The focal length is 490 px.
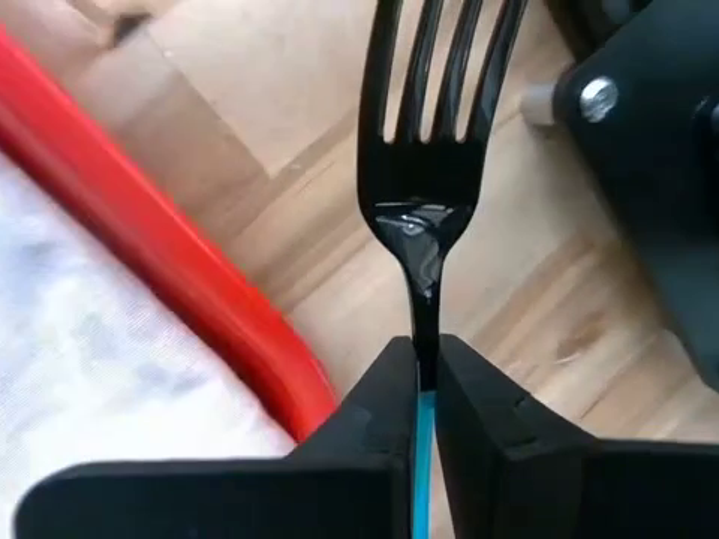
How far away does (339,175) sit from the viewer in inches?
5.30

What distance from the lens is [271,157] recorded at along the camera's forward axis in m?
0.130

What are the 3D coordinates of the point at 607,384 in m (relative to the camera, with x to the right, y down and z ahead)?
(0.092, 0.043, 0.176)

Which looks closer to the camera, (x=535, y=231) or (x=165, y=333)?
(x=165, y=333)

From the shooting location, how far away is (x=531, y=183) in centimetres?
14.8

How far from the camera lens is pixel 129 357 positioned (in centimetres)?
12.3

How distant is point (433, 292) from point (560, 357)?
0.093 m

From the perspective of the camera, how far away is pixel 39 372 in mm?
123

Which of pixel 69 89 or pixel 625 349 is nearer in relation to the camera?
pixel 69 89

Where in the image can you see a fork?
(435,135)

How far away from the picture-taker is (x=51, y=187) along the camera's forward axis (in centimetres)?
11.1

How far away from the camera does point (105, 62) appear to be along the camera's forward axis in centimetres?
11.6

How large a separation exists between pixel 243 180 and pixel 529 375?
0.378 feet

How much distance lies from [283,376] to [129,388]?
40 mm

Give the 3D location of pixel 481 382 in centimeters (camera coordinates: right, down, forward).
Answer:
(2.0, 1.8, 7.8)

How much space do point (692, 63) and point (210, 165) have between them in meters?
0.126

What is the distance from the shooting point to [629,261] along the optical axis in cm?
16.4

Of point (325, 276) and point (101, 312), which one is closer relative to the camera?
point (101, 312)
